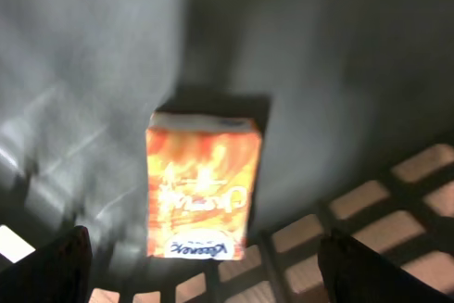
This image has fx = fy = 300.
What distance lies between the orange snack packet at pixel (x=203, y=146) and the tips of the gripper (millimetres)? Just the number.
49
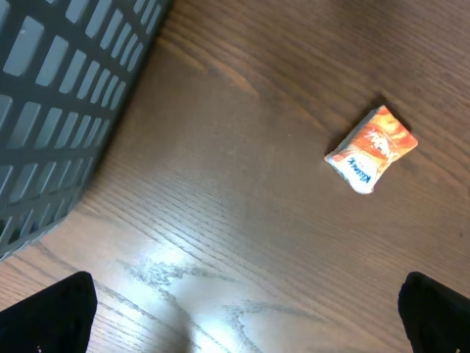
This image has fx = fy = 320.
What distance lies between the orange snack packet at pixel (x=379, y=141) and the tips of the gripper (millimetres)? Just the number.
248
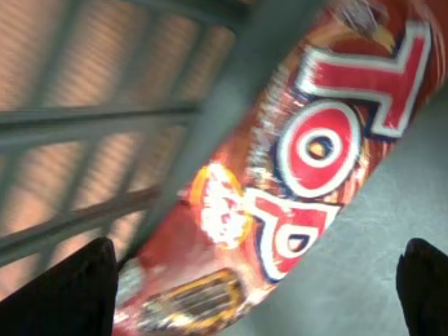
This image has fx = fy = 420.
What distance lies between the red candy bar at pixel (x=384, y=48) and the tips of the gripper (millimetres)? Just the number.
64
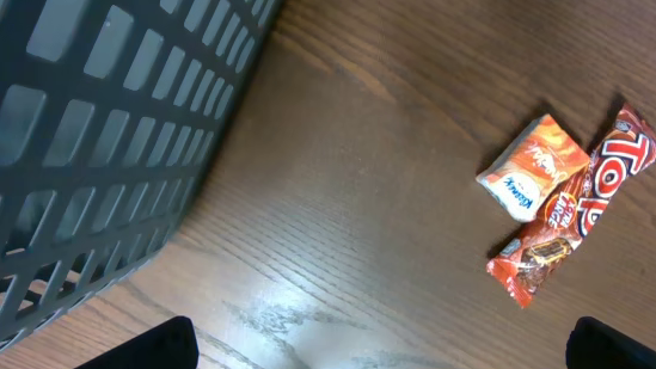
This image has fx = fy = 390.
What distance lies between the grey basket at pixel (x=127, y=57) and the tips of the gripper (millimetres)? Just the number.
144
